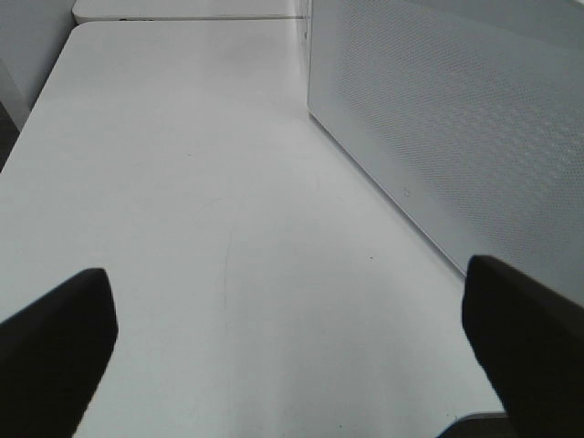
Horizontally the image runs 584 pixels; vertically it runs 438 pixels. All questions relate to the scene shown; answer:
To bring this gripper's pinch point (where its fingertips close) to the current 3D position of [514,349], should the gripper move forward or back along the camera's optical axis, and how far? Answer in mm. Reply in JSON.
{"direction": "back", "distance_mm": 20}

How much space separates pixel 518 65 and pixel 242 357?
0.282m

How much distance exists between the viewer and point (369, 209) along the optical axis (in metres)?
0.453

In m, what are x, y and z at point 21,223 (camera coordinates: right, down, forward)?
(-0.262, 0.023, 0.443)

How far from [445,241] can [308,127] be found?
21.3cm

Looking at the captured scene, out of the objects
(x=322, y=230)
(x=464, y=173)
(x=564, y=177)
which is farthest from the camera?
(x=322, y=230)

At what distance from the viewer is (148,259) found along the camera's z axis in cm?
41.4

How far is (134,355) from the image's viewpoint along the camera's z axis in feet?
1.169

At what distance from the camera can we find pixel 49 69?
0.629m

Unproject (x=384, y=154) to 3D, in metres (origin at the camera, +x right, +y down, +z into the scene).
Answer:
(0.091, -0.043, 0.436)

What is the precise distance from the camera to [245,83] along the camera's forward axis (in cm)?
59.2

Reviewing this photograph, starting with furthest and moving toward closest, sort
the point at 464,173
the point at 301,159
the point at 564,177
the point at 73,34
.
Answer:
the point at 73,34
the point at 301,159
the point at 464,173
the point at 564,177

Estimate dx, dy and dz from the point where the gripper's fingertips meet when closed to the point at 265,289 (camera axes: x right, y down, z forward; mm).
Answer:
(-22, 48, 273)

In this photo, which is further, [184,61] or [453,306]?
[184,61]

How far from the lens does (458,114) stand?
13.01 inches

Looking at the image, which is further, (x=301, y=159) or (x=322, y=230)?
(x=301, y=159)

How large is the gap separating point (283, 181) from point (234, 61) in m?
0.235

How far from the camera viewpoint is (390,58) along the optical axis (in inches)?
14.74

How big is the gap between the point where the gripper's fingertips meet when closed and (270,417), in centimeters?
24.2

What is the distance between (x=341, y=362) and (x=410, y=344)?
5.8 cm

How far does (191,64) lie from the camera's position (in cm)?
62.0

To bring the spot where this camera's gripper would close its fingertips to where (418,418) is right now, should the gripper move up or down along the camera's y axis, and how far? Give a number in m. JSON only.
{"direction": "down", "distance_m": 0.127}

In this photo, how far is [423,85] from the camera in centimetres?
35.1

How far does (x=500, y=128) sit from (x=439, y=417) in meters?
0.209

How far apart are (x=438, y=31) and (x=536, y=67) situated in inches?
3.09

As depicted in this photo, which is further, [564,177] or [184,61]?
[184,61]

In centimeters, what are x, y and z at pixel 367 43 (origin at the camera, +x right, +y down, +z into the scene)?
(6.7, -13.5, 39.3)
